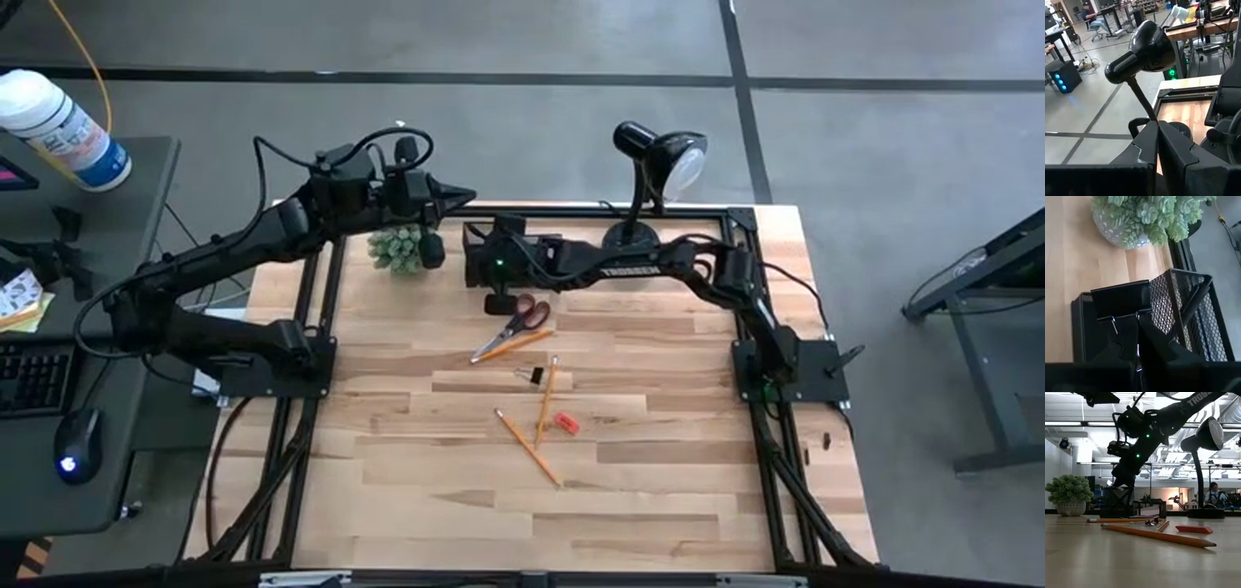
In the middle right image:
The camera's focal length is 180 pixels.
Please compute the straight-line distance between point <1179, 260> and the black binder clip located at <1121, 299>. Answer in meters. Digits only.

0.217

I need to know which is nearer the camera, point <1179, 260> or the black binder clip located at <1121, 299>.

black binder clip located at <1121, 299>

Estimate the extra distance from the camera to point <1232, 301> compared with point <1151, 241>. Answer in meters. Digits only.

1.960

Work out how far point <1071, 210> is from the camera's viewpoint. Answer in meters. Digits only.

0.218

